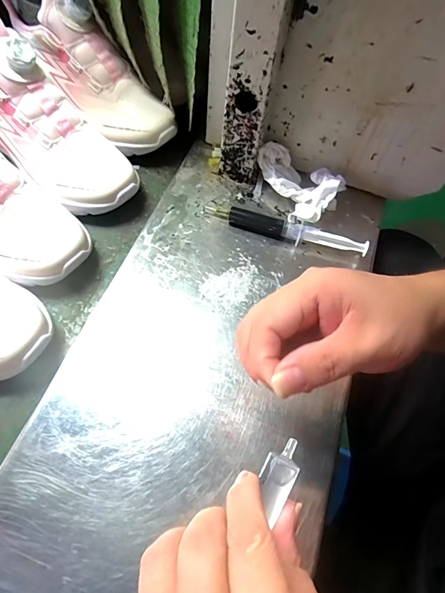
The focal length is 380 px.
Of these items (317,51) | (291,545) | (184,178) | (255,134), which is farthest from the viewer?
(184,178)

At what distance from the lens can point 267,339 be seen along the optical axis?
0.209 meters

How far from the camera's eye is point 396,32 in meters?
0.305

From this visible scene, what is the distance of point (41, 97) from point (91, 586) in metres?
0.419

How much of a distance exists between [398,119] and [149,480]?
384 mm

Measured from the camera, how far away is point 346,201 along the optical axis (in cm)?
43.7

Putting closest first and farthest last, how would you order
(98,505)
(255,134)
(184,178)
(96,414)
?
(98,505)
(96,414)
(255,134)
(184,178)

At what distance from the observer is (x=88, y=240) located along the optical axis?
38.3 cm

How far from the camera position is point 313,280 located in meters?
0.214

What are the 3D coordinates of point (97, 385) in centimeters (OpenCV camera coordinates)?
(-10.3, 7.3, 31.6)

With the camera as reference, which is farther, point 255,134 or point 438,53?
point 255,134

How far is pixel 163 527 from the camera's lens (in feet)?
0.885

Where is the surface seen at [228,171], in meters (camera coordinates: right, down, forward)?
(0.007, -0.142, 0.435)

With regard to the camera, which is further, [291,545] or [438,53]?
[438,53]

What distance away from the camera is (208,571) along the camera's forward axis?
14.7 cm

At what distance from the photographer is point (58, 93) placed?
395 mm

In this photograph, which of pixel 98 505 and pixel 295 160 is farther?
pixel 295 160

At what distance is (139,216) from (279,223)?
0.528 ft

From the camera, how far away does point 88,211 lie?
16.28 inches

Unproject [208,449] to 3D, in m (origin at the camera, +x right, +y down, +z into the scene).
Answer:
(-0.011, 0.119, 0.298)

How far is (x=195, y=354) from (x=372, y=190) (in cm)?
28.1

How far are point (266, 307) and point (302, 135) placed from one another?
0.887 ft

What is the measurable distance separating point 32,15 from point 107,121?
0.138 metres
